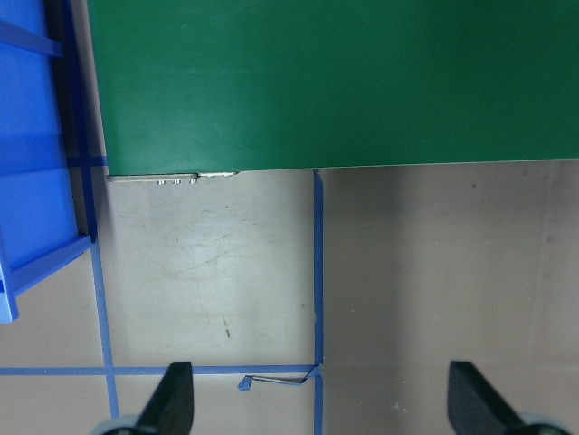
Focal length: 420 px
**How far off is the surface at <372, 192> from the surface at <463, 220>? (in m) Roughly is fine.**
0.10

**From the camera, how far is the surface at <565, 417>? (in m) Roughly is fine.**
0.49

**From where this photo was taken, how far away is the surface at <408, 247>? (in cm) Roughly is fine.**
45

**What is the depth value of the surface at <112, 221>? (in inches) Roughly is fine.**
17

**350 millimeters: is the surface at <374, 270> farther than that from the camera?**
Yes

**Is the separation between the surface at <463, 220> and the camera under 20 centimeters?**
No

